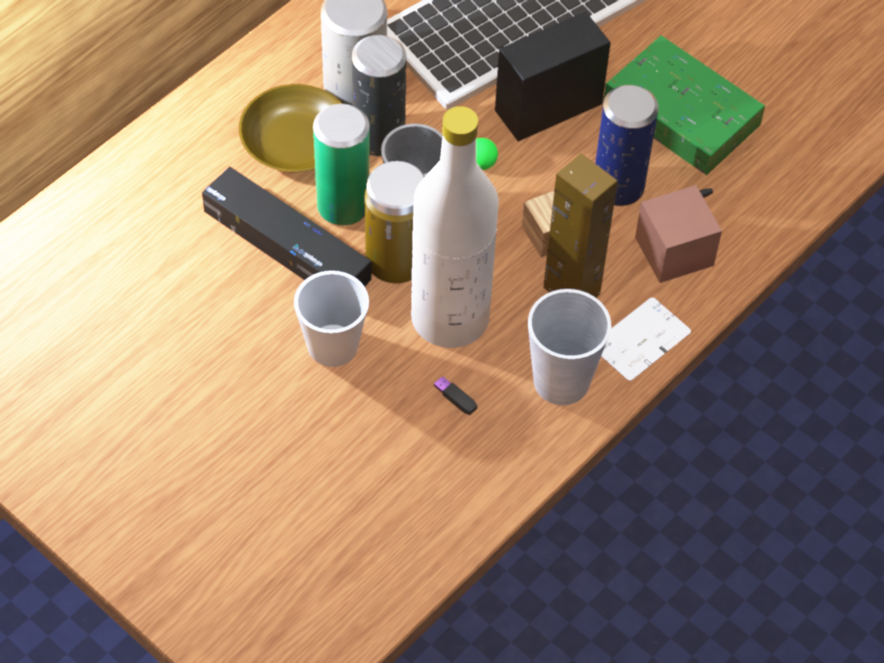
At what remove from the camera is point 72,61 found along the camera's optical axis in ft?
7.793

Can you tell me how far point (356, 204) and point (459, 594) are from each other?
0.412 m

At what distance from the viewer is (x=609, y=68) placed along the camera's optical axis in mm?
2248

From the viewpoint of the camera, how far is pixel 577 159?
1947 millimetres

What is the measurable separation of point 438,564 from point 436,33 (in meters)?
0.614

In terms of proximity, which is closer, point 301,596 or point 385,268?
point 301,596

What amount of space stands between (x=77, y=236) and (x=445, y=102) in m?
0.402

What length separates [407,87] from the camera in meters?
2.227

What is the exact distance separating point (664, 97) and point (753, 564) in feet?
3.004

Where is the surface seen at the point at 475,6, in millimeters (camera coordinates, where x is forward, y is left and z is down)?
(2268, -35, -345)

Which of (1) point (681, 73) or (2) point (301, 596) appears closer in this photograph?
(2) point (301, 596)

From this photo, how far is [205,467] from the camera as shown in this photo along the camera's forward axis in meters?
1.974

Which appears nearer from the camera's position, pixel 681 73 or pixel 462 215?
pixel 462 215

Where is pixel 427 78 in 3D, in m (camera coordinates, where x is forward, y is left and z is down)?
(2.216, 0.015, -0.263)

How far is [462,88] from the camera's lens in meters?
2.210

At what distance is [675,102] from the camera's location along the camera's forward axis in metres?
2.182

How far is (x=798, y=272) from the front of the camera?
315.3 centimetres
